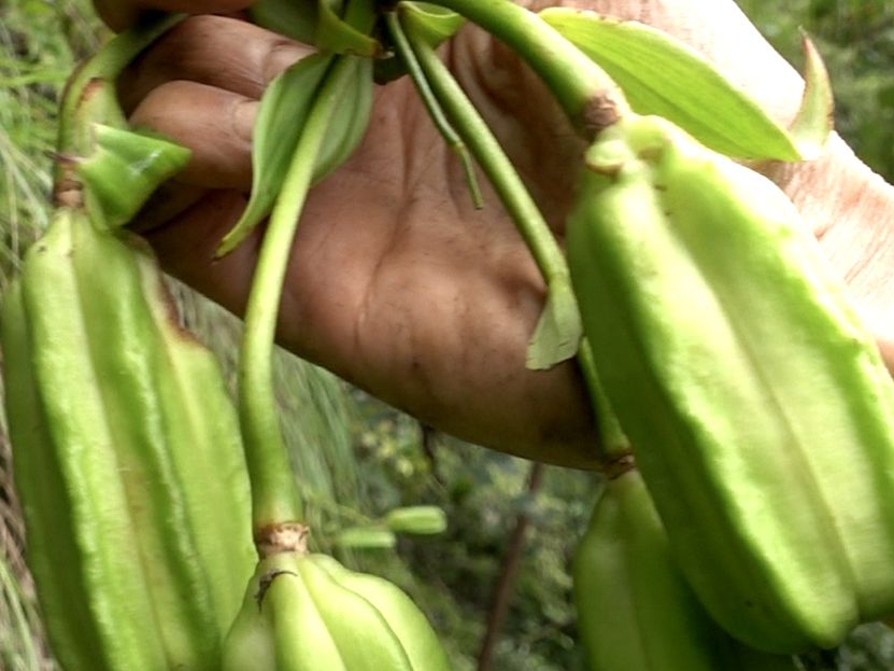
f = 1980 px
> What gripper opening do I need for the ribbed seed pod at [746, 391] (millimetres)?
35
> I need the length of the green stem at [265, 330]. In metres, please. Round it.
0.07
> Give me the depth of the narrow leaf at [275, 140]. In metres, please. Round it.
0.31
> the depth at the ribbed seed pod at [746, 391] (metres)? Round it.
0.27
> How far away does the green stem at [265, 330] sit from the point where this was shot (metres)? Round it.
0.29
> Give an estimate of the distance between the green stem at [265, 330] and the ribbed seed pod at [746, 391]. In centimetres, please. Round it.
7
